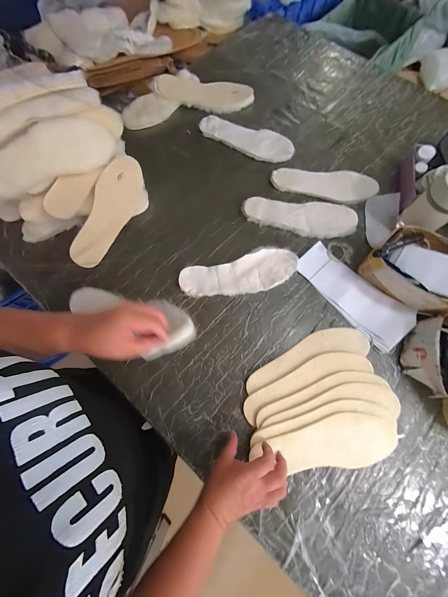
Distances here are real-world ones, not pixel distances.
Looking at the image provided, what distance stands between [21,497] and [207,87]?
0.948 m

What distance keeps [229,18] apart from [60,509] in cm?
132.6

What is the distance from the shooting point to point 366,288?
0.534 m

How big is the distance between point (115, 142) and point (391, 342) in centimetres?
74.6

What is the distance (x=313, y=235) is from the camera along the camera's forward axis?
0.572 metres

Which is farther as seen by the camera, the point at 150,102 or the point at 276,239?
the point at 150,102

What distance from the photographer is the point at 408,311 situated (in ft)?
1.626

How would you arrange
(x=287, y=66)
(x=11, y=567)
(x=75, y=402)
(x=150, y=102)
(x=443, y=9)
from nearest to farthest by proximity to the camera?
(x=11, y=567), (x=75, y=402), (x=150, y=102), (x=287, y=66), (x=443, y=9)

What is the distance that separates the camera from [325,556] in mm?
387

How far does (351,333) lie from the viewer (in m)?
0.499

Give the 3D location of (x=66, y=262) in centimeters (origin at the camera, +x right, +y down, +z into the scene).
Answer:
(-37.0, -8.5, 54.8)

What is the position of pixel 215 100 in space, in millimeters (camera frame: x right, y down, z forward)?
(-24, -587, 690)

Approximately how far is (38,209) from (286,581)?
1.752 metres

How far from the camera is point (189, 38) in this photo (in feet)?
2.624

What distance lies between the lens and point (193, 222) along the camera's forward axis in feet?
2.001

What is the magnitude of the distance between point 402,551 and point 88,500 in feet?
1.702

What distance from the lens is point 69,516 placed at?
0.629 ft

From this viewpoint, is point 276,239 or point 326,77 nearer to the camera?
point 276,239

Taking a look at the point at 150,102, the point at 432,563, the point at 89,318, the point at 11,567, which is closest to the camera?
the point at 11,567

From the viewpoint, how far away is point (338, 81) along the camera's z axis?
73.5cm

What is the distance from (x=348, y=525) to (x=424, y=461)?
0.184 meters

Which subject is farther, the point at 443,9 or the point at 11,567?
the point at 443,9

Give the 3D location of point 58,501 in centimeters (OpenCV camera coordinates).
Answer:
(-13.8, 17.0, 19.5)
